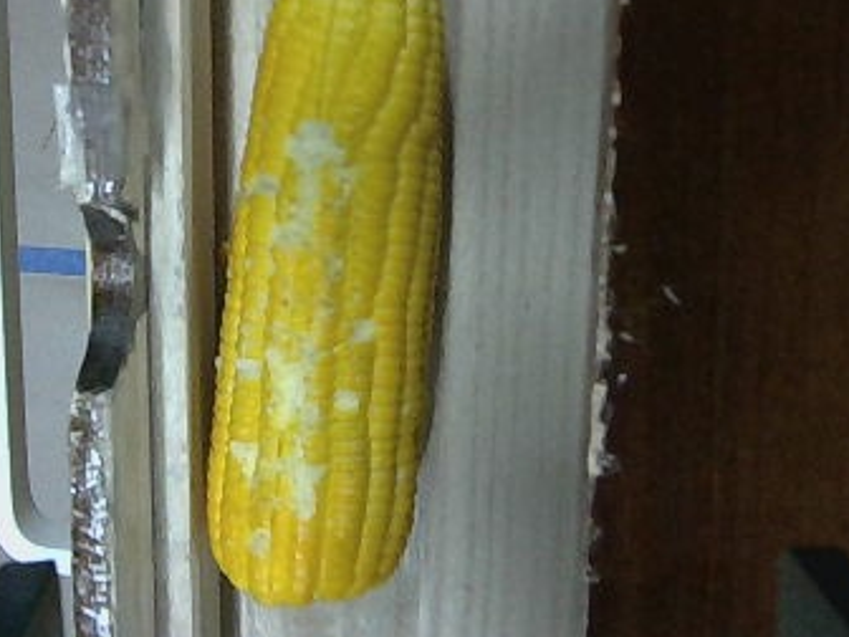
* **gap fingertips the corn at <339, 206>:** 4.7 in
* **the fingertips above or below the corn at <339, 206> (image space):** below
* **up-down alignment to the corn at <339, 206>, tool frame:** up 1.3 in
